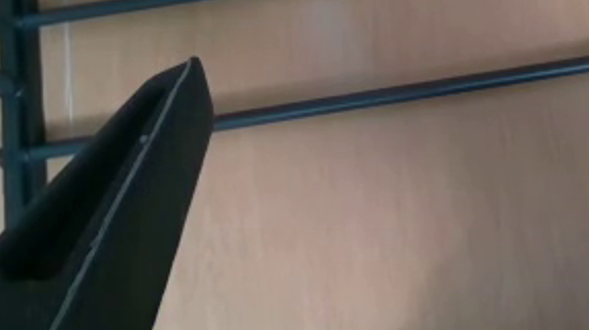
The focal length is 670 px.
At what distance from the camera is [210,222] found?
2.623 feet

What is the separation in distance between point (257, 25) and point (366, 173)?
0.737 ft

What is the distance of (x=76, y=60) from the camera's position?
33.64 inches

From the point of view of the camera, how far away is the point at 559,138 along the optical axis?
2.436 feet

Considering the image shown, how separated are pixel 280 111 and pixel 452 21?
23.3 centimetres

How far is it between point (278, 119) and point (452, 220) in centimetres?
23.2

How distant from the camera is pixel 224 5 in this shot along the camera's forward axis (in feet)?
2.741

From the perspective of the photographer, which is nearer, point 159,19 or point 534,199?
point 534,199

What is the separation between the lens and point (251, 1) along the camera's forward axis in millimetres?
830

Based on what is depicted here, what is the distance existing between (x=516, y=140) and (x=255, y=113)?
0.998 feet

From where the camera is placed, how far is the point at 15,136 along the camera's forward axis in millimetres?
823

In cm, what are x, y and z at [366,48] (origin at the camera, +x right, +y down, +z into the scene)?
(8.7, -14.1, 79.6)

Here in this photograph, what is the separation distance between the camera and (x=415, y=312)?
74.5cm

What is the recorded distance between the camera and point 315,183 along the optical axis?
785 mm

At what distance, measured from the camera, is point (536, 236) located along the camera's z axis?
733mm

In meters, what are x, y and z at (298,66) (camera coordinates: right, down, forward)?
(0.007, -0.118, 0.806)

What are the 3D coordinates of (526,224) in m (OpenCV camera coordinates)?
(0.262, 0.068, 0.737)

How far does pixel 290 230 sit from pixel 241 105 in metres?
0.159

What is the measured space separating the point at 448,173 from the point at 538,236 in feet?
0.408
